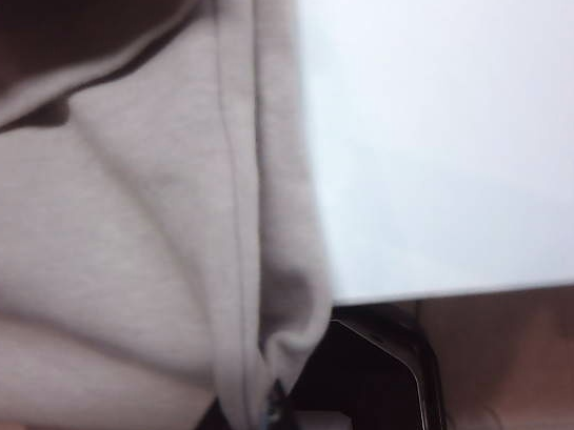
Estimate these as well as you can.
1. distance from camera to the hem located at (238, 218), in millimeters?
~93mm.
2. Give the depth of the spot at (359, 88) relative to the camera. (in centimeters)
~10.0cm.
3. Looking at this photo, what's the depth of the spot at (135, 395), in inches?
~4.1in.
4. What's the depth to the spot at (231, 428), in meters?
~0.084m.
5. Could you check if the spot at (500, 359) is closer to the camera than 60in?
Yes.
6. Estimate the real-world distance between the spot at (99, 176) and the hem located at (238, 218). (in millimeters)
~39mm.
